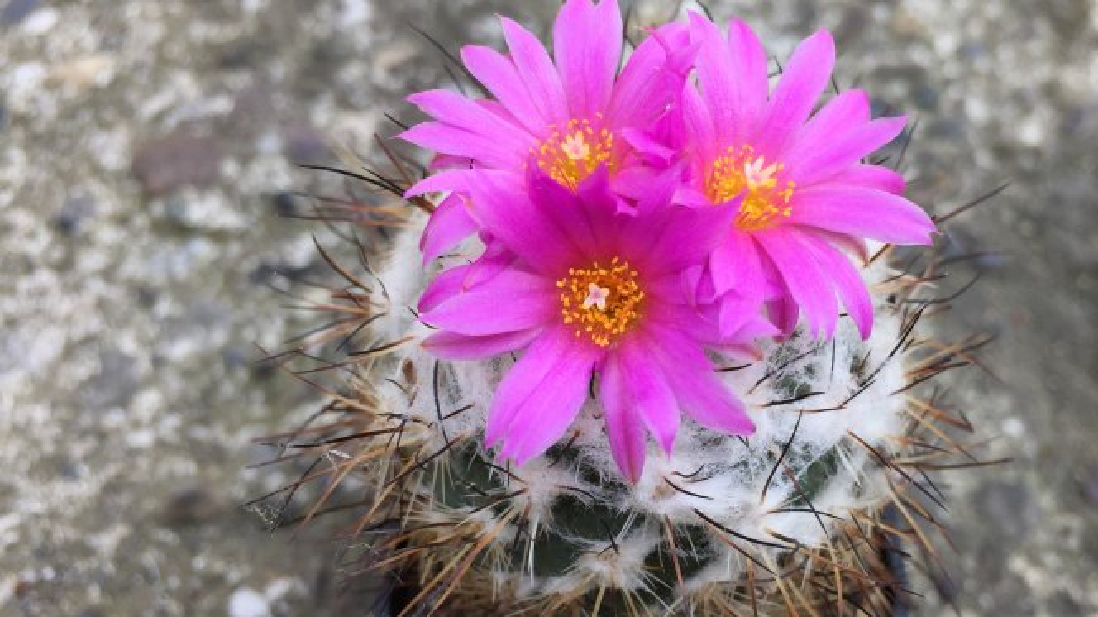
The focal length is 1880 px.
- how wide the pink flower at (587,311) is in cm?
- 3 cm
